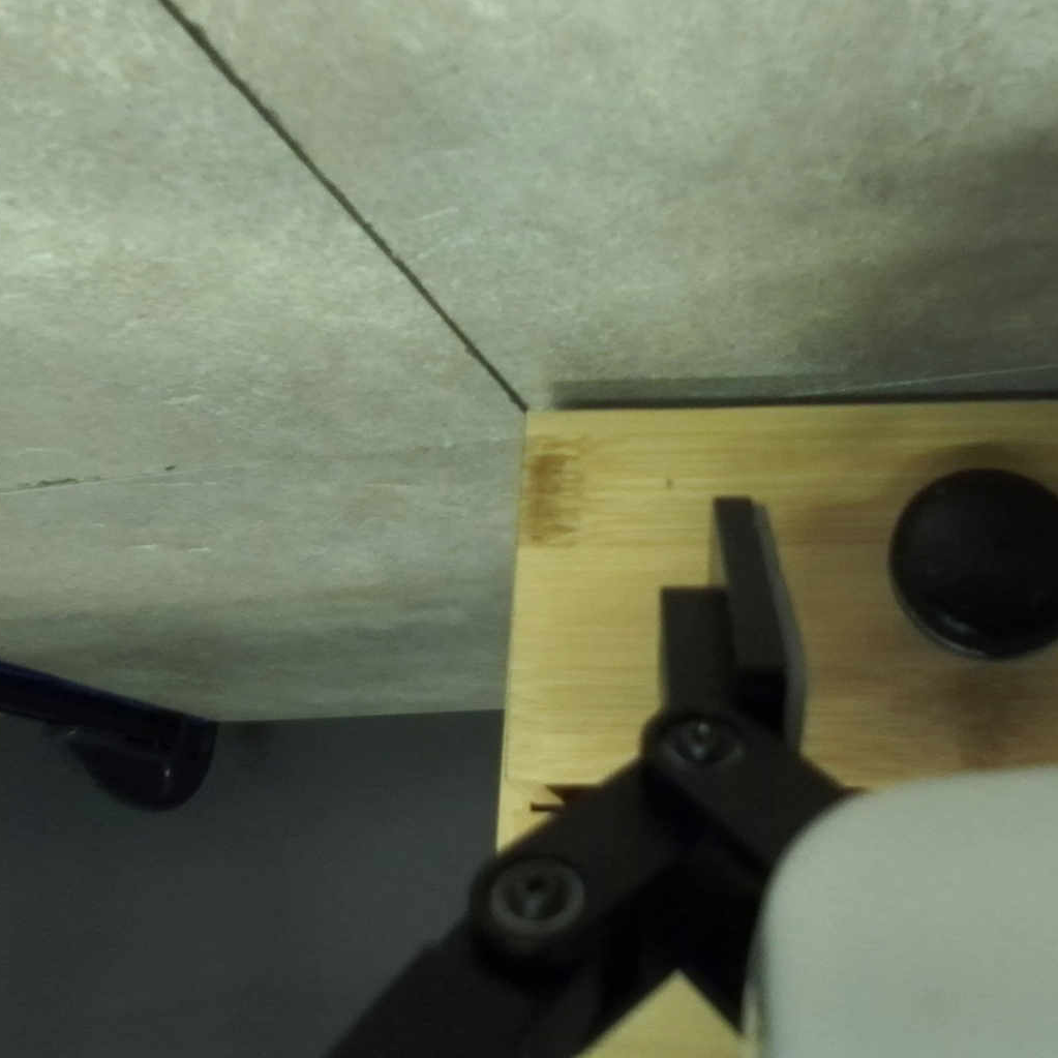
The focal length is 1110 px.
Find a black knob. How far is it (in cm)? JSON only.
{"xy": [992, 562], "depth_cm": 19.0}
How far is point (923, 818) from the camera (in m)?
0.08
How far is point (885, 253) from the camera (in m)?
0.18
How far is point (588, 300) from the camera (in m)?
0.19
